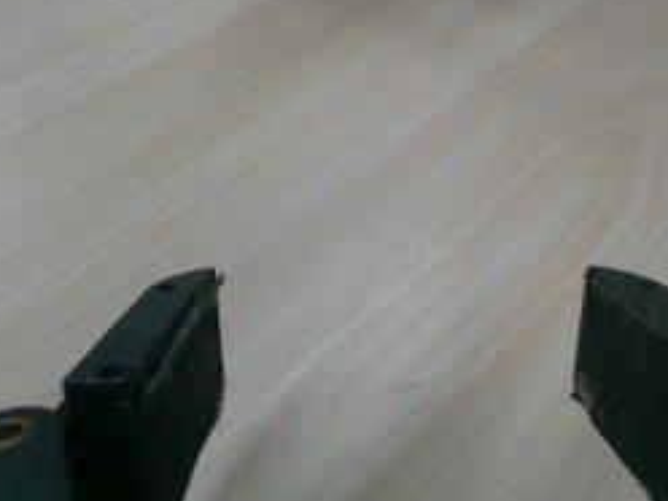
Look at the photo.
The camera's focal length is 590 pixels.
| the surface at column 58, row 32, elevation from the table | 0 inches |
